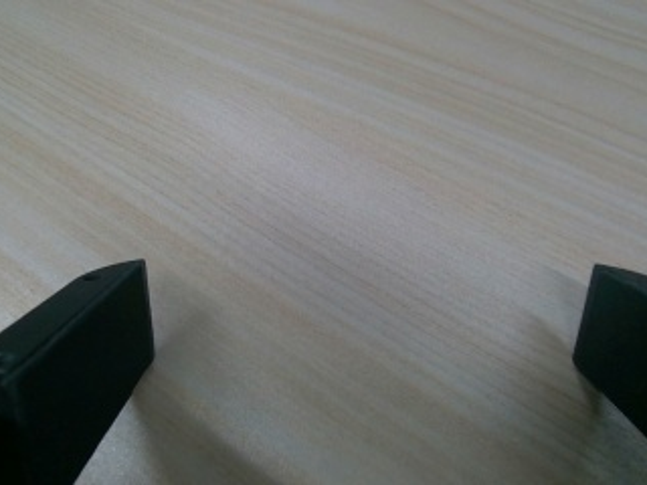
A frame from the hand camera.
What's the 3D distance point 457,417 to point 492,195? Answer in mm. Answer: 58 mm.
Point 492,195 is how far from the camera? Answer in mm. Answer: 117 mm.
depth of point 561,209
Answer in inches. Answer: 5 in.
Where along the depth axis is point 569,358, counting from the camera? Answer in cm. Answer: 10 cm.
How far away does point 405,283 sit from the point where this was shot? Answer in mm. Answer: 106 mm.
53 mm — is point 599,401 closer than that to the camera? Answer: No.
